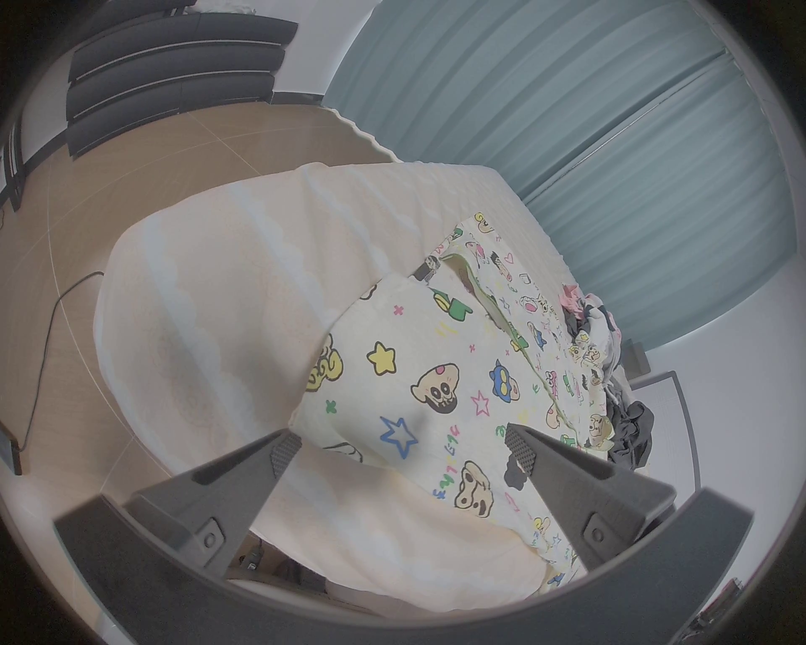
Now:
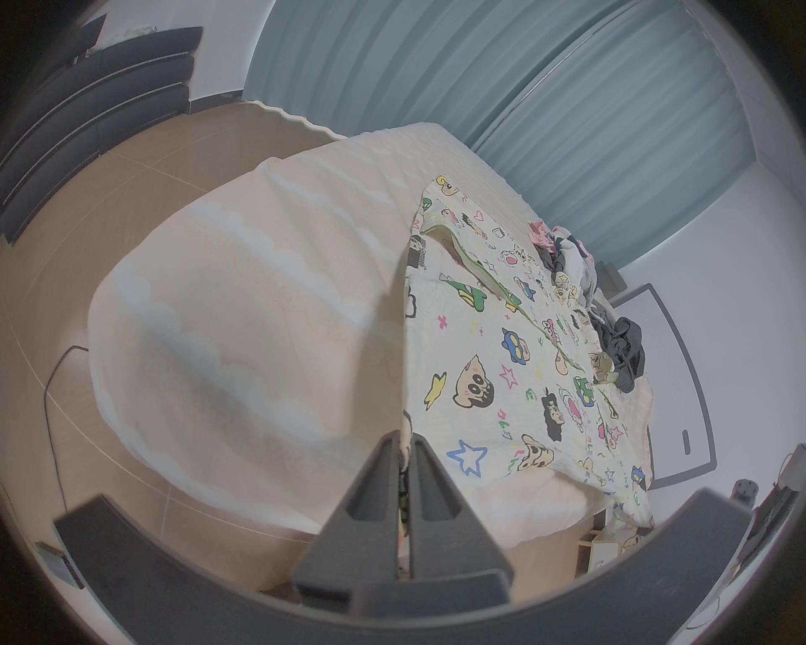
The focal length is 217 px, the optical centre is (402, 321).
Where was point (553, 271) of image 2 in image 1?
[575, 335]
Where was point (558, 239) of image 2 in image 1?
[588, 307]
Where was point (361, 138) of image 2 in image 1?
[413, 165]
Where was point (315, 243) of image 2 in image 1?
[322, 247]
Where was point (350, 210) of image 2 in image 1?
[370, 226]
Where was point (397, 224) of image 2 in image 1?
[414, 250]
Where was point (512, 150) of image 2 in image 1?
[562, 210]
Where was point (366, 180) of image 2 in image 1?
[398, 203]
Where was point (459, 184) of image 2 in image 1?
[497, 226]
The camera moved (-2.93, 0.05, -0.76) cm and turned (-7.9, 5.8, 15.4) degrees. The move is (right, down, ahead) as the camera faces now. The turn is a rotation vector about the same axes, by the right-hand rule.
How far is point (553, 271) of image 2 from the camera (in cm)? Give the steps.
In image 1: (575, 335)
Lens distortion: too large to triangulate
Depth by eye ~ 54.4 cm
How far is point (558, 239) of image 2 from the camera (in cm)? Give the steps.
In image 1: (588, 307)
Lens distortion: too large to triangulate
Depth by eye ~ 57.9 cm
